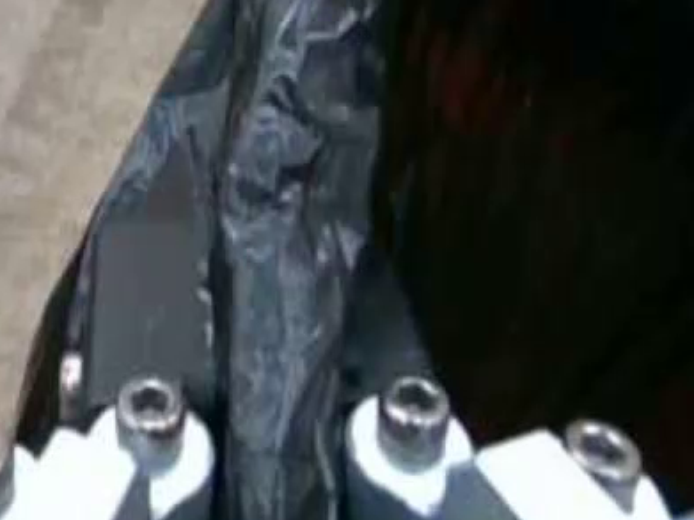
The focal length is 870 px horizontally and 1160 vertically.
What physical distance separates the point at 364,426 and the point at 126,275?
0.03 m

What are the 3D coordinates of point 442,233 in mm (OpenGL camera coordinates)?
(19, 4, -195)

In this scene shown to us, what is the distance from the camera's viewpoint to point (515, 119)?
196 millimetres

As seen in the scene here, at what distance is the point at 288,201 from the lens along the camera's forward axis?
101mm

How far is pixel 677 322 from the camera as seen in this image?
242mm

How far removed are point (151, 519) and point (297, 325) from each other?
0.02 m

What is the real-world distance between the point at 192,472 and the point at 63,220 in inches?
24.38

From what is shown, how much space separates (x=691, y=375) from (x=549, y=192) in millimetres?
65

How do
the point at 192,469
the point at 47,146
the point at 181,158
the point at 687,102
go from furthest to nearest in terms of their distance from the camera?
the point at 47,146, the point at 687,102, the point at 181,158, the point at 192,469

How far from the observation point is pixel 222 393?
3.82 inches

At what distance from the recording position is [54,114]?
0.75 meters

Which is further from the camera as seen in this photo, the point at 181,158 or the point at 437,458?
the point at 181,158

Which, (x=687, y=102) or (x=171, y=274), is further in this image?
(x=687, y=102)

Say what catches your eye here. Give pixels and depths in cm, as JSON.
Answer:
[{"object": "crinkled black bag", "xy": [290, 153], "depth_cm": 10.2}]

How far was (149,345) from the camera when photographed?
9.9cm

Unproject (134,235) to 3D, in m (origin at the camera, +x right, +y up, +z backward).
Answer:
(-0.027, 0.002, -0.109)

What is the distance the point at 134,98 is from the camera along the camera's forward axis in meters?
0.78

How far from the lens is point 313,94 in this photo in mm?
104
